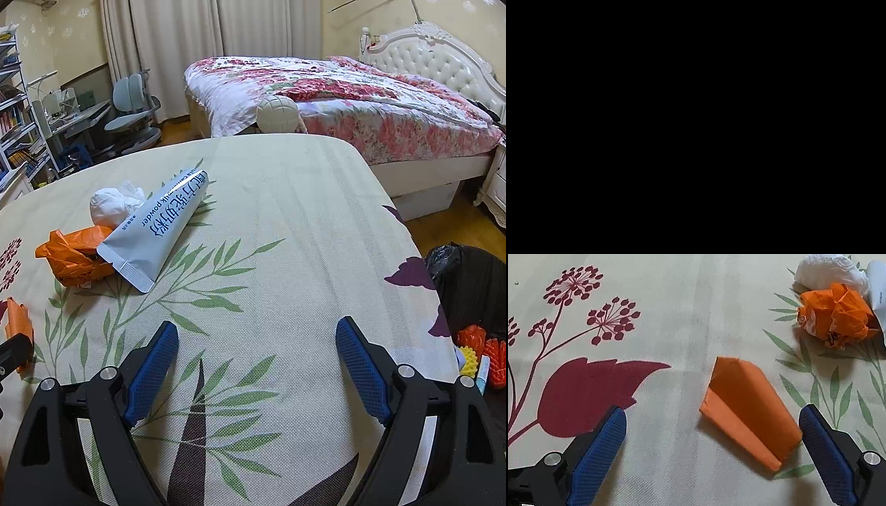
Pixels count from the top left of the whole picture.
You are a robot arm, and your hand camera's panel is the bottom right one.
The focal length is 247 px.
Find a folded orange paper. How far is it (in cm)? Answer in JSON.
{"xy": [746, 413], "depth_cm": 11.4}
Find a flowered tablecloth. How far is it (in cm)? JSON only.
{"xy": [673, 266], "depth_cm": 20.3}
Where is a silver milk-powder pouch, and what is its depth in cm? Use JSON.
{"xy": [882, 294], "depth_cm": 15.8}
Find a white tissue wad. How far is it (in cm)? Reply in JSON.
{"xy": [828, 270], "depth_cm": 16.1}
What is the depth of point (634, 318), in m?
0.164
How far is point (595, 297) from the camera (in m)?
0.177
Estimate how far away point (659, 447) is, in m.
0.114
